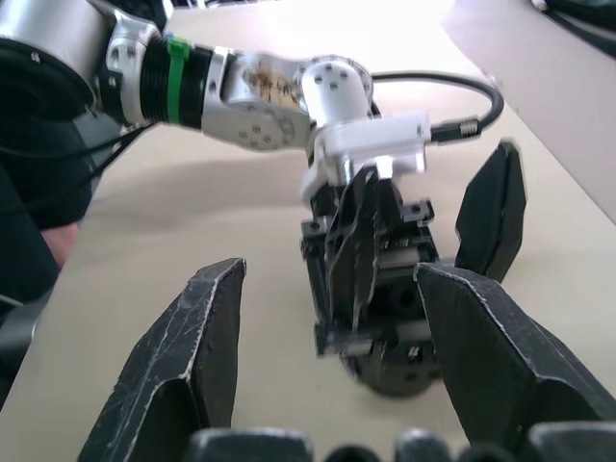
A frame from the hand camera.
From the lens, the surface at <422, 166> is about 17.2 cm away.
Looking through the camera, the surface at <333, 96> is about 23.4 cm away.
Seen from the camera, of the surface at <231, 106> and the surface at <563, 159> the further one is the surface at <563, 159>.
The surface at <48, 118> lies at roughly 25.1 cm from the camera.
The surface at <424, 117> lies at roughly 17.3 cm from the camera.
